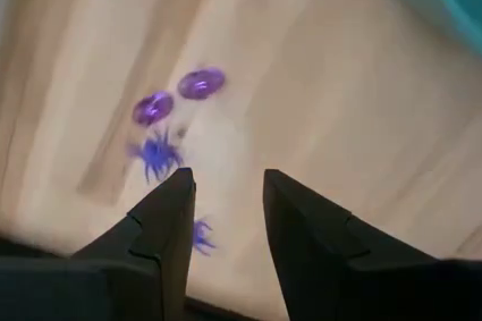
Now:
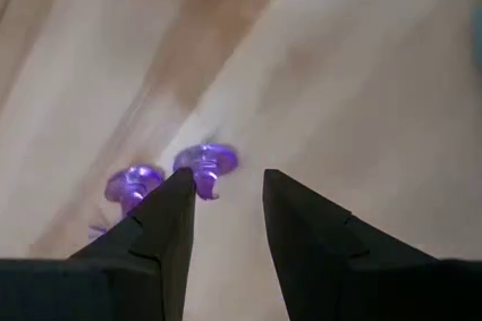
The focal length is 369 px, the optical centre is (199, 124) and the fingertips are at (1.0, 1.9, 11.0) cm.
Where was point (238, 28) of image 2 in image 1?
out of view
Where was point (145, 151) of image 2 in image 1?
[156, 82]
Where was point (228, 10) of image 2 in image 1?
out of view
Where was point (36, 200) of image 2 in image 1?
[87, 127]
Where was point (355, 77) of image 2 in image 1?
[297, 7]
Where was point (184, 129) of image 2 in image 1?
[181, 62]
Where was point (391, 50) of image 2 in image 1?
out of view
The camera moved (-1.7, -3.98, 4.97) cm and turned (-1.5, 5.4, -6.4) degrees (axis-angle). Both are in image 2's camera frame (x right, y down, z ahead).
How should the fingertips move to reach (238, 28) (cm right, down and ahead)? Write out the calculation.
Match in image 1: out of view, so can't triangulate
Estimated depth ≈ 11.5 cm
Right of the camera = (x - centre x) · depth / focal length = (238 - 199) · 11.5 / 369 = 1.2 cm
Down from the camera = (y - centre y) · depth / focal length = (28 - 124) · 11.5 / 369 = -3.0 cm
Offset = (right, down, depth) - fingertips = (1.2, -3.0, 11.5) - (1.0, 1.9, 11.0) = (0.2, -4.9, 0.5) cm
Is that point where the fingertips would close? no
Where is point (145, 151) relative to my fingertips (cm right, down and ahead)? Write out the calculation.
Match in image 1: (156, 82)
Lens distortion: small
With the camera's turn undone = (156, 82) rotated by (1.5, -5.4, 6.4) degrees = (126, 65)
Parallax in y = 65 - 151 = -86 px
Pixels from centre = 65 - 124 = -59 px
Depth = (focal length · move down - pixels from centre · move ahead) / parallax = (369 · (-3.98) - (-59) · 4.97) / (-86) = (-1468.62 - (-293.23)) / (-86) = -1175.39 / (-86) = 13.7 cm
Right of the camera = (x - centre x) · depth / focal length = (145 - 199) · 13.7 / 369 = -2.0 cm
Down from the camera = (y - centre y) · depth / focal length = (151 - 124) · 13.7 / 369 = 1.0 cm
Offset = (right, down, depth) - fingertips = (-2.0, 1.0, 13.7) - (1.0, 1.9, 11.0) = (-3.0, -0.9, 2.7) cm
Is that point where the fingertips would close? no
